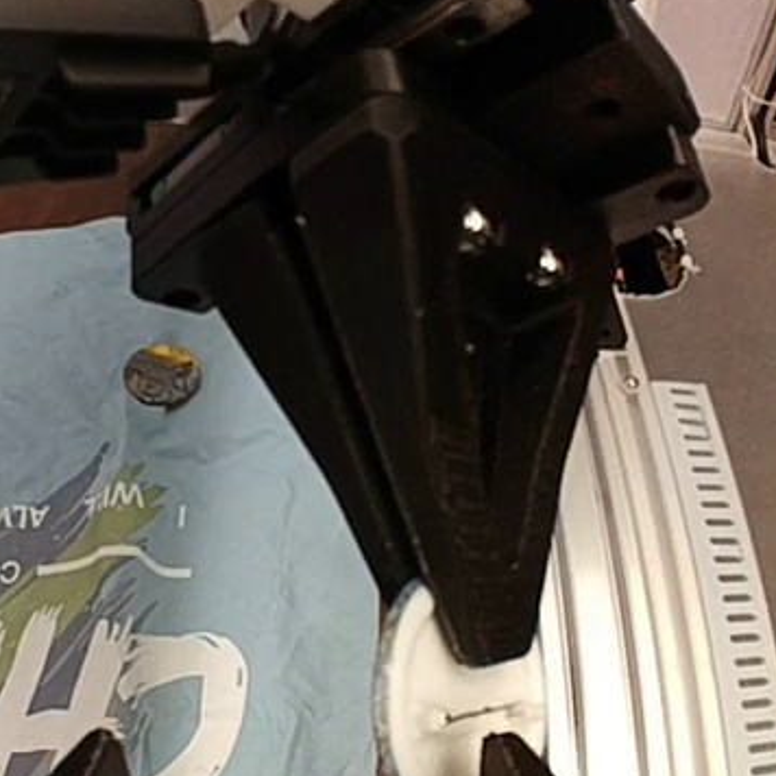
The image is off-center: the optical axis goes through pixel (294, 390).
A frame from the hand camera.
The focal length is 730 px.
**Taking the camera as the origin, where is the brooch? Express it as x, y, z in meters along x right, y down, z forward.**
(-0.073, -0.010, 0.410)

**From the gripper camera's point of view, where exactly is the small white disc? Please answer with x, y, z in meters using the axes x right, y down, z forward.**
(0.020, 0.049, 0.092)

